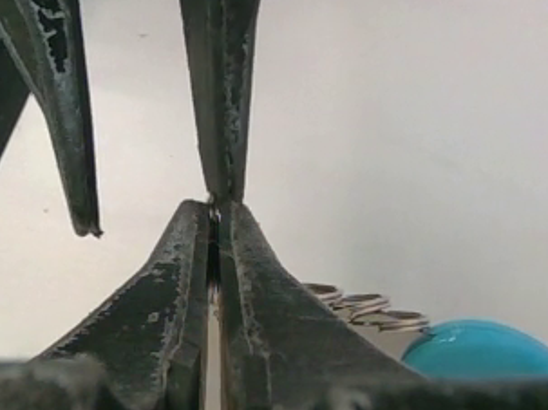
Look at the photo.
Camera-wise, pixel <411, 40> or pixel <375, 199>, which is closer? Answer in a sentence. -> Measured from the camera, the closer of pixel <411, 40> and pixel <375, 199> is pixel <375, 199>.
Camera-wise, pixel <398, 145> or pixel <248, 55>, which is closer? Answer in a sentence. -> Measured from the camera, the closer of pixel <398, 145> and pixel <248, 55> is pixel <248, 55>.
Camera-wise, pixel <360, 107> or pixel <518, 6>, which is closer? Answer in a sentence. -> Measured from the camera, the closer of pixel <360, 107> and pixel <518, 6> is pixel <360, 107>.
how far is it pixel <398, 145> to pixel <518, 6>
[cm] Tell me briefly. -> Pixel <398, 145> and pixel <518, 6> are 17.9 centimetres apart.
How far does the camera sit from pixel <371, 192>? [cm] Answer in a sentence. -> As far as I can tell, pixel <371, 192> is 40.1 centimetres from the camera.
